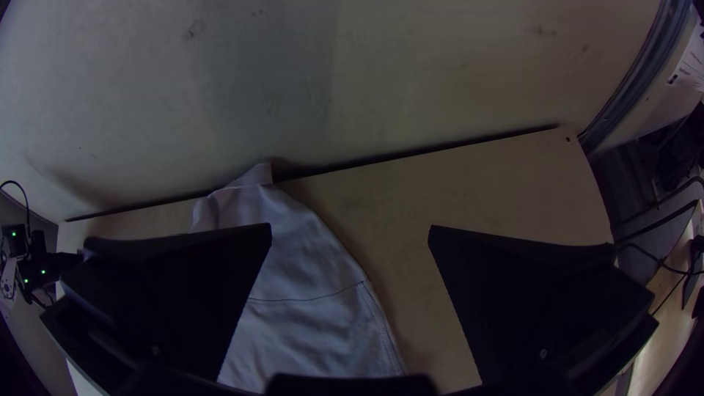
Q1. camera to the spot at [382, 260] distance pls
A1. I'd estimate 8.6 in.

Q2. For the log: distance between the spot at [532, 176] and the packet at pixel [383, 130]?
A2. I can't spot any packet.

Q3. The spot at [238, 258]: less than 5 in from camera? Yes or no?
A3. yes

Q4. Depth of the t-shirt at pixel [301, 265] from the viewer?
A4. Roughly 8.7 in from the viewpoint.

